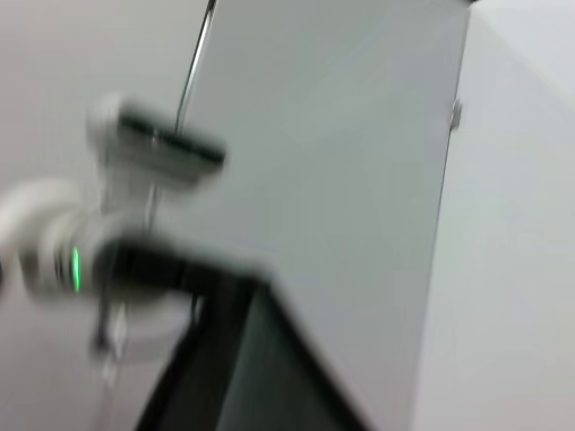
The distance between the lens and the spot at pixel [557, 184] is 77 centimeters.
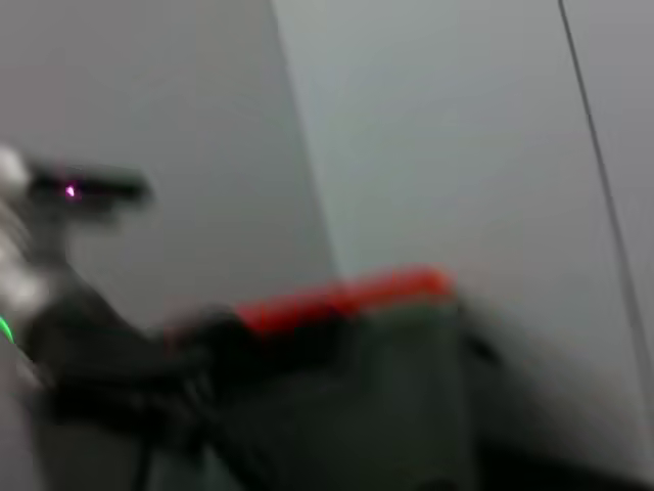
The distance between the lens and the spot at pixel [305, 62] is 75 centimeters.
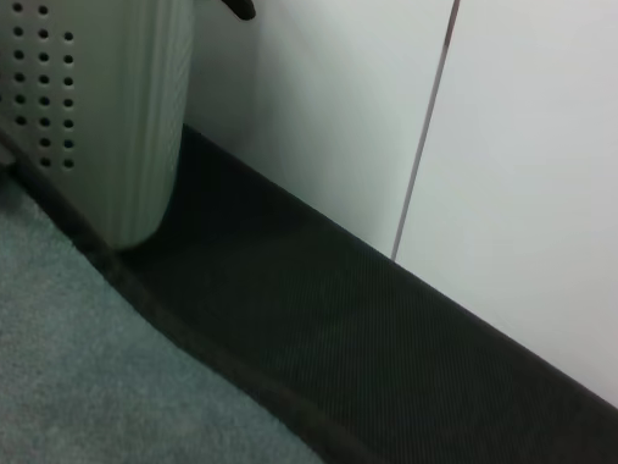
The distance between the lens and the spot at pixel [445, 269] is 51 centimeters.
